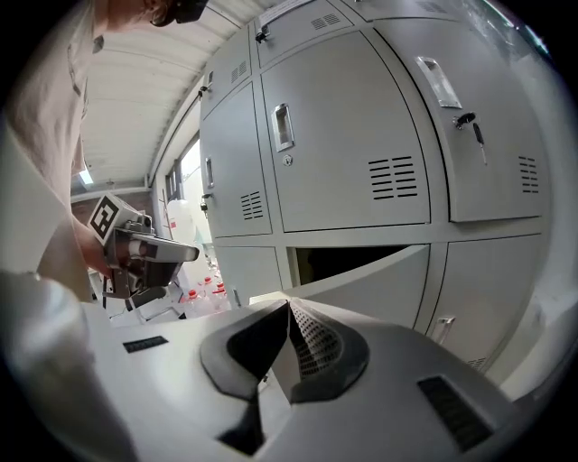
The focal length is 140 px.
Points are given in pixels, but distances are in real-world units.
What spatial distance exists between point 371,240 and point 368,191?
0.079 m

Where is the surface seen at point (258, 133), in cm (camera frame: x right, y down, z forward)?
(-7.4, -22.8, 27.1)

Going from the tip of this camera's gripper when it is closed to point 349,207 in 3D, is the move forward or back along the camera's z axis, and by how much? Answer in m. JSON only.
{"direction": "forward", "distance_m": 0.107}

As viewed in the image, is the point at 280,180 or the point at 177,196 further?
the point at 177,196

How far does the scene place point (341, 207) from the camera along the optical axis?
0.220 m

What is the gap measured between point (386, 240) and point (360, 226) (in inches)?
1.83

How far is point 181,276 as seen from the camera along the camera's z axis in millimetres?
1170

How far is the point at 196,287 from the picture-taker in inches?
44.40

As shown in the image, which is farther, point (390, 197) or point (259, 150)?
point (259, 150)

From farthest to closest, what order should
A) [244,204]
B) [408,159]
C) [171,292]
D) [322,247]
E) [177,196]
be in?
1. [177,196]
2. [171,292]
3. [244,204]
4. [322,247]
5. [408,159]

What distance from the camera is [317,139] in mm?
214

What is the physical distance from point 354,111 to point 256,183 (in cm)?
24.4

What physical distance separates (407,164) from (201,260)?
164.3 centimetres

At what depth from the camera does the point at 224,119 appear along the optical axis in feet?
1.053

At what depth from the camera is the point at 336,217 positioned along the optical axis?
0.747 ft

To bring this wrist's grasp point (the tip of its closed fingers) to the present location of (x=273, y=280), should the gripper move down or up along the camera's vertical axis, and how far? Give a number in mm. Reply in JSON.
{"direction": "down", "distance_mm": 70}

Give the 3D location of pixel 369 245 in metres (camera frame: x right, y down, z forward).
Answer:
(0.132, 0.023, 0.209)

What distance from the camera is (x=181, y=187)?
2198mm

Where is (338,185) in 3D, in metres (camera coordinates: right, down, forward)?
(0.079, -0.078, 0.215)

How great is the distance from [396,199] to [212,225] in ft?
1.641

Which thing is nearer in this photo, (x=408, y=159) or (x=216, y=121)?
(x=408, y=159)

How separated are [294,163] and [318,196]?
3.12 inches

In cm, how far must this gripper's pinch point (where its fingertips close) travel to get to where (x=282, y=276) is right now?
21.7

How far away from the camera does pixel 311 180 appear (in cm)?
23.7

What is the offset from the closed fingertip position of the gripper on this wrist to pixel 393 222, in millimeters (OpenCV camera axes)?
(166, -68, 76)

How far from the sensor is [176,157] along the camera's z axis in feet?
6.720

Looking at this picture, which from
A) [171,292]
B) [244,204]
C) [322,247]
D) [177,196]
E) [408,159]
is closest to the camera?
[408,159]
